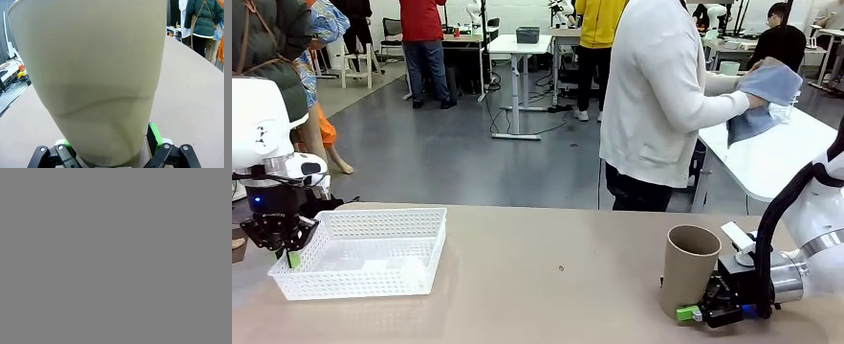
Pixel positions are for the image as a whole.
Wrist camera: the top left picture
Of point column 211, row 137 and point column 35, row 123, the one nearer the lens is point column 211, row 137.
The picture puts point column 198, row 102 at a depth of 20 centimeters.
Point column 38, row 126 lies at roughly 19 centimeters from the camera.
